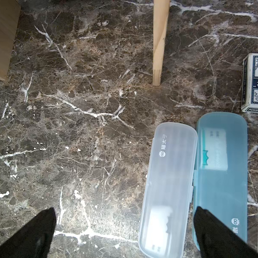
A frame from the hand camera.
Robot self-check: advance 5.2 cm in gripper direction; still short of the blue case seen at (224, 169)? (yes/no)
yes
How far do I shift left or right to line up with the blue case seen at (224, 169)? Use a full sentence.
The left-right offset of the blue case seen at (224, 169) with respect to the end effector is 16.6 cm right.
